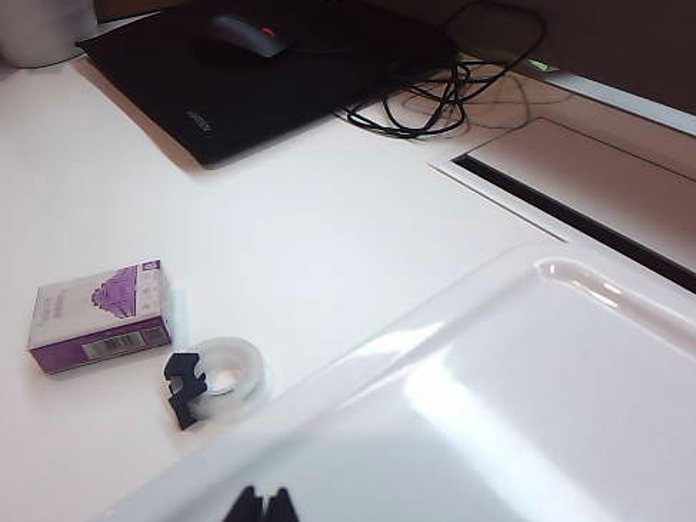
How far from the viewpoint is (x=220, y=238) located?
0.45m

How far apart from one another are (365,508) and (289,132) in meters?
0.36

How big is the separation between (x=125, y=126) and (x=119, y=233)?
0.595ft

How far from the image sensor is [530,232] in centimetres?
40.7

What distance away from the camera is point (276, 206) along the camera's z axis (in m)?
0.47

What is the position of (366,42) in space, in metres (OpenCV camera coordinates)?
(0.018, -0.212, 0.632)

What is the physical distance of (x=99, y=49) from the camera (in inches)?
28.68

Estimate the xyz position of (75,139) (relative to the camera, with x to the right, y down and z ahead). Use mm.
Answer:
(-258, -115, 609)

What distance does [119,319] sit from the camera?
1.171 feet

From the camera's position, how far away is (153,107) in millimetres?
584

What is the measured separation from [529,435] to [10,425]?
0.27m

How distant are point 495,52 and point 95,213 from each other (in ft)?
1.20

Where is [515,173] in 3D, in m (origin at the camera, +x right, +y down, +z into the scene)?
(0.117, -0.061, 0.459)

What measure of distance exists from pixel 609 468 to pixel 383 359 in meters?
0.12

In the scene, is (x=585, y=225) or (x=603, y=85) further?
(x=603, y=85)

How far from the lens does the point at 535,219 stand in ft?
1.36

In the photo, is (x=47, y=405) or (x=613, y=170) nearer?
(x=47, y=405)

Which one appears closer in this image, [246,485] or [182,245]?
[246,485]

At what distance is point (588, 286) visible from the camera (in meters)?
0.36

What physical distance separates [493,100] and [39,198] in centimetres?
38.4

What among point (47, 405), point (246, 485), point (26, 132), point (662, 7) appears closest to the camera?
point (246, 485)

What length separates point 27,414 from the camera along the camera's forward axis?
1.140ft

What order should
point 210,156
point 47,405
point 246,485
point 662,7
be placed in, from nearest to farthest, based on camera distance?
point 246,485 < point 47,405 < point 662,7 < point 210,156
